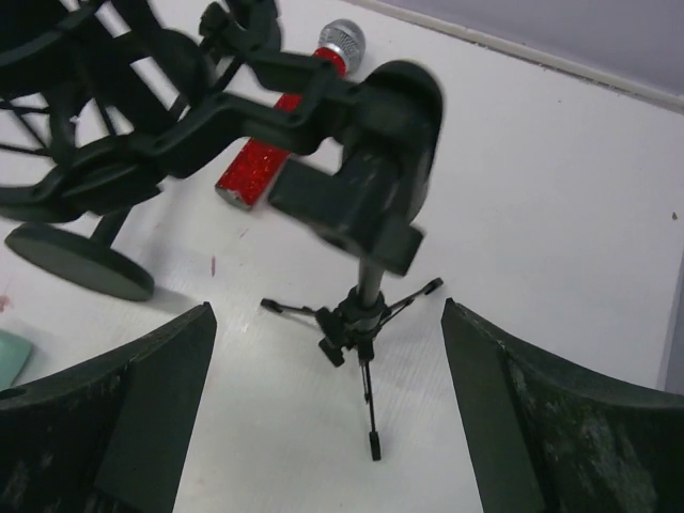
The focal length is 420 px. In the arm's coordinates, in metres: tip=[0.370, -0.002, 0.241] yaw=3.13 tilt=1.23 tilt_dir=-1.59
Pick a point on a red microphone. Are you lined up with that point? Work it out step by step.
Red microphone: at (258, 162)
Going straight down, the gripper lands at: (332, 347)
Gap right in the picture ~ -0.071 m
Gap up in the picture ~ 0.189 m
Picture right, in the arm's axes = (cos(yaw), sin(yaw)) = (cos(3.13), sin(3.13)) = (-1.000, 0.012)
Picture up, in the arm's axes = (-sin(yaw), cos(yaw)) = (-0.012, -1.000)
Move = gap right * picture right + gap up * picture up = -0.071 * (-1.000, 0.012) + 0.189 * (-0.012, -1.000) = (0.069, -0.190) m
Target = tip + move = (0.370, -0.002) + (0.069, -0.190) = (0.439, -0.192) m
Distance to move = sqrt(0.069**2 + (-0.190)**2) = 0.202 m
Lined up (within 0.02 m)? 0.202 >= 0.02, so no
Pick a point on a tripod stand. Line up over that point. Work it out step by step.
Tripod stand: at (353, 326)
Going straight down, the gripper lands at: (332, 347)
Gap right in the picture ~ 0.012 m
Gap up in the picture ~ 0.012 m
Picture right, in the arm's axes = (cos(yaw), sin(yaw)) = (cos(3.13), sin(3.13)) = (-1.000, 0.012)
Picture up, in the arm's axes = (-sin(yaw), cos(yaw)) = (-0.012, -1.000)
Move = gap right * picture right + gap up * picture up = 0.012 * (-1.000, 0.012) + 0.012 * (-0.012, -1.000) = (-0.012, -0.012) m
Target = tip + move = (0.370, -0.002) + (-0.012, -0.012) = (0.358, -0.014) m
Distance to move = sqrt((-0.012)**2 + (-0.012)**2) = 0.017 m
Already lined up (within 0.02 m)? 0.017 < 0.02, so yes
